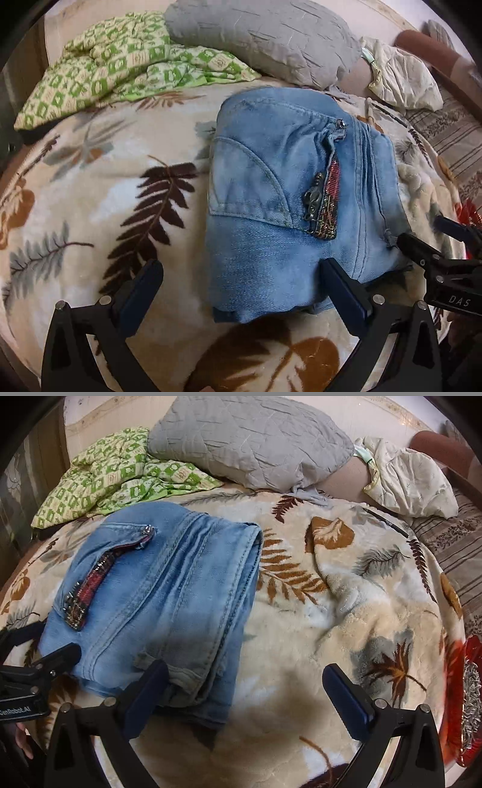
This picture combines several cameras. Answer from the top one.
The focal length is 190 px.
(1) which is nearer, the spot at <273, 50> or the light blue jeans near <289, 187>
Return JSON.
Solution: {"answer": "light blue jeans near <289, 187>"}
(2) Which is closer to the camera if you compare the spot at <290, 126> and the leaf-print blanket near <99, 187>? Return JSON.
Solution: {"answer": "spot at <290, 126>"}
(3) Next: depth of the spot at <253, 110> minus depth of the spot at <260, 172>. I need it in centimetres. Return JSON.
Solution: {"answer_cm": 2.4}
(4) Estimate the camera's range to the spot at <362, 236>. I need it in centimetres. Return JSON.
Solution: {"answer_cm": 11.2}
(5) Next, the distance between the leaf-print blanket near <99, 187> and the light blue jeans near <289, 187>. I need it in centimetres. Return JSON.
Solution: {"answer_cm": 18.8}
